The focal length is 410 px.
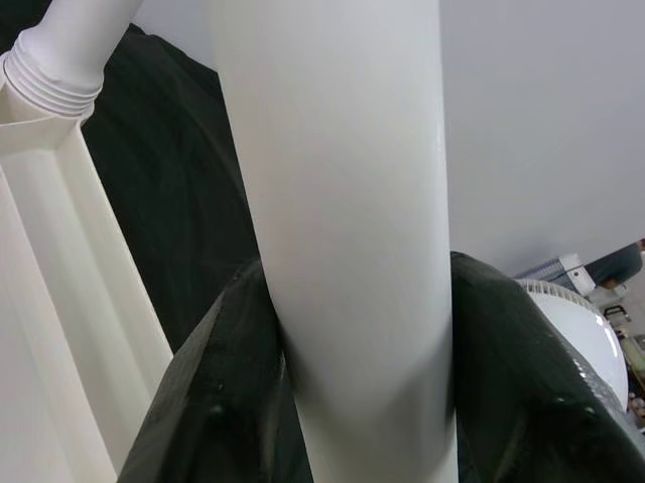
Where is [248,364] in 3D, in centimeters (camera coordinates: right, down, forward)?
(-1.2, 1.8, 6.0)

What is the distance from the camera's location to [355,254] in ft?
0.21

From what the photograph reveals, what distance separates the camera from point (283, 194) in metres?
0.06

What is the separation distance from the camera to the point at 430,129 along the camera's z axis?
2.56 inches

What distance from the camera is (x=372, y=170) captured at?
0.06 meters

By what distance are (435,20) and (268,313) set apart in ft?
0.18

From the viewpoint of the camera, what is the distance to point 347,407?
0.239 feet

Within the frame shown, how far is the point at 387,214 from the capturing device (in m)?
0.06

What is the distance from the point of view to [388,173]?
0.202ft

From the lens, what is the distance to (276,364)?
68 mm

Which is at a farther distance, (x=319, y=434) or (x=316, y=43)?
(x=319, y=434)

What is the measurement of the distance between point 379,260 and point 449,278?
0.68 inches

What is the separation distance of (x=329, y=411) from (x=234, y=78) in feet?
0.20

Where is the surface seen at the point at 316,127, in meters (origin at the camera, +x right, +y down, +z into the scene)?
(-0.001, -0.017, 0.060)

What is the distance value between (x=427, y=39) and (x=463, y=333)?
1.91 inches

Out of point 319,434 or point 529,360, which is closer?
point 529,360

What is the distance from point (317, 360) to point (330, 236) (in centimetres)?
2.3

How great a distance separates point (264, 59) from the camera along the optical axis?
0.198 ft

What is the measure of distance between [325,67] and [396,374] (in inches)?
1.97

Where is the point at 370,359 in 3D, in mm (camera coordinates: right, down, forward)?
(7, 20, 67)
